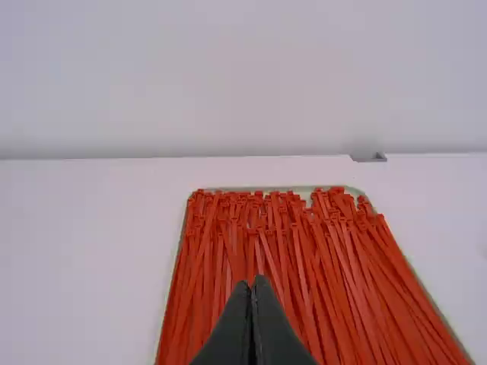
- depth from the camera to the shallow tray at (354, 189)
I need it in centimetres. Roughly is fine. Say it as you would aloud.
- forty-five centimetres
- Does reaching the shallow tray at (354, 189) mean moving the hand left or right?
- right
